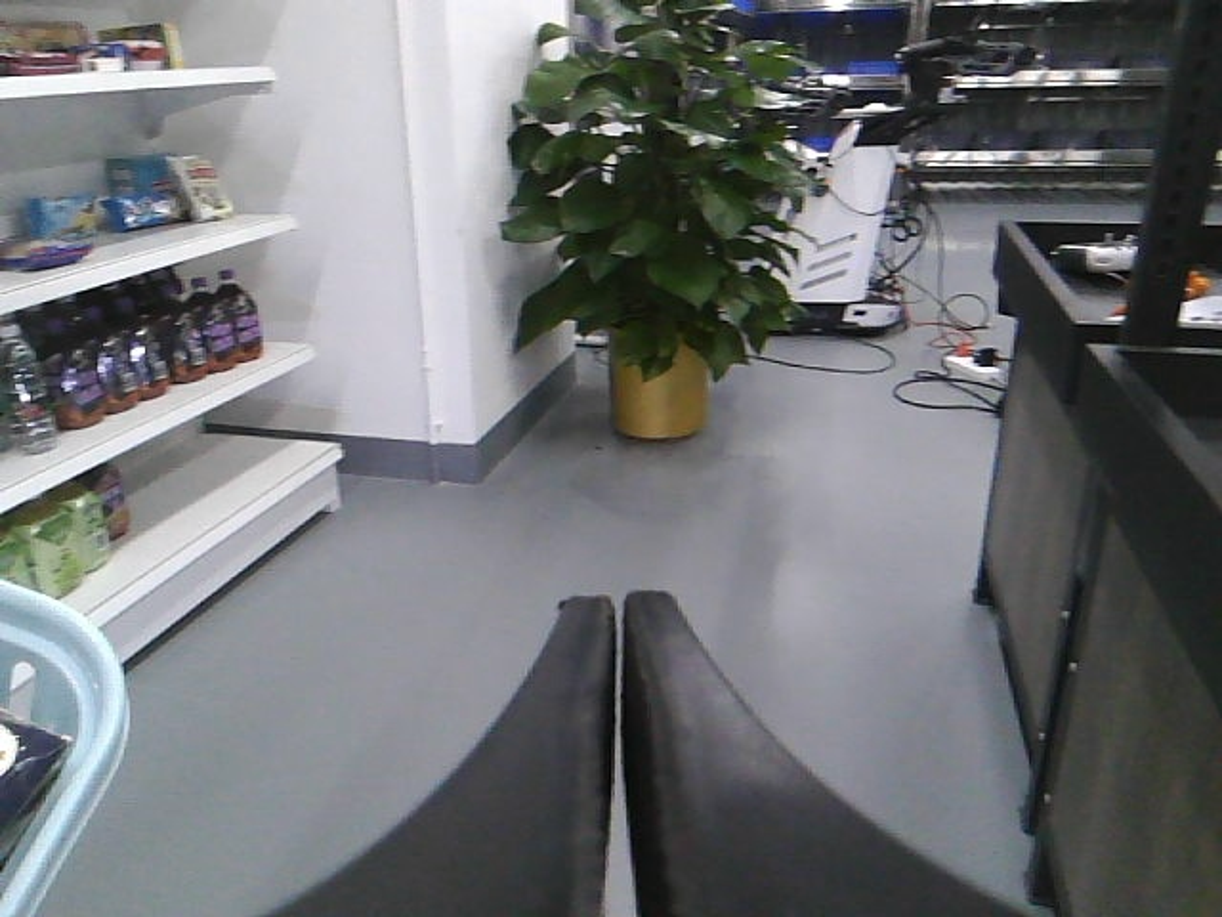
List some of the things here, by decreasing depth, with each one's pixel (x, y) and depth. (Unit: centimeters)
1. potted green plant: [659, 165]; 249.0 cm
2. white shelf: [277, 354]; 223.2 cm
3. snack bag: [199, 186]; 218.4 cm
4. dark beverage bottle: [241, 306]; 212.4 cm
5. white shelf: [210, 507]; 207.8 cm
6. dark beverage bottle: [188, 354]; 201.6 cm
7. white shelf: [226, 81]; 200.2 cm
8. dark beverage bottle: [144, 344]; 191.3 cm
9. snack bag: [88, 535]; 178.7 cm
10. dark beverage bottle: [81, 402]; 178.5 cm
11. white shelf: [113, 258]; 174.5 cm
12. snack bag: [44, 528]; 168.1 cm
13. light blue plastic basket: [58, 671]; 33.6 cm

